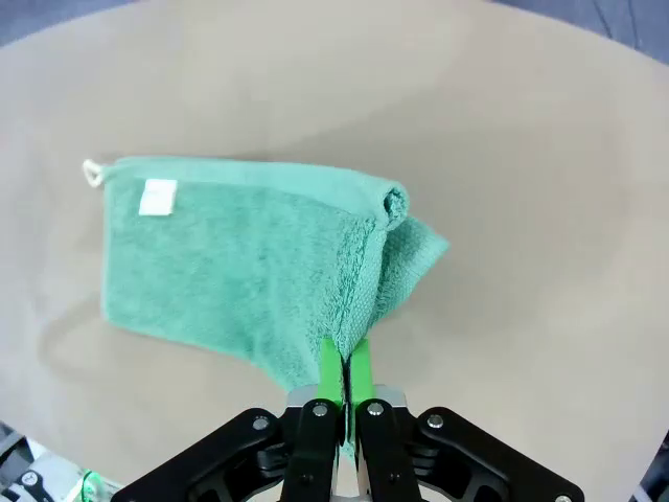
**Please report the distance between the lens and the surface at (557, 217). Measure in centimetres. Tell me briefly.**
From where the picture was taken, the surface at (557, 217) is about 28.3 centimetres away.

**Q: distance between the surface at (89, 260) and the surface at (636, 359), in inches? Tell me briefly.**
The real-world distance between the surface at (89, 260) and the surface at (636, 359) is approximately 22.9 inches.

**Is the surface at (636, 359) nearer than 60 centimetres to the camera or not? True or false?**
True.

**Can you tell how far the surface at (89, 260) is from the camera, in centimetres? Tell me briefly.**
The surface at (89, 260) sits 33.9 centimetres from the camera.

